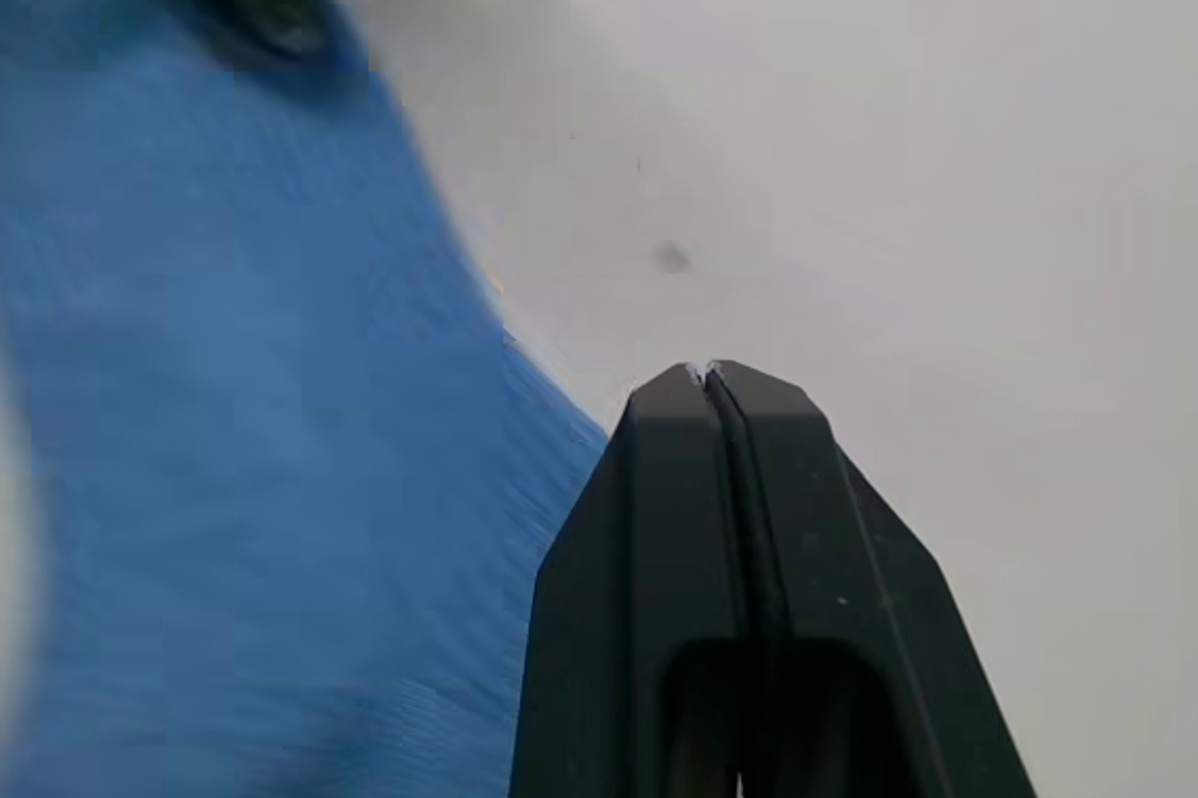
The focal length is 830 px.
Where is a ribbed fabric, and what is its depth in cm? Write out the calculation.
Location: (308, 474)
Endpoints: (9, 371), (512, 346)
Apparent span = sqrt((512 - 9)^2 + (371 - 346)^2) = 504 px
True span ≈ 7.9 cm
Depth = focal length * true span / apparent span = 830 * 7.9 / 504 = 13.0 cm
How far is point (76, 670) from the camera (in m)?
0.11
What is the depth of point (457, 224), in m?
0.15
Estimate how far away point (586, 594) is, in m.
0.06
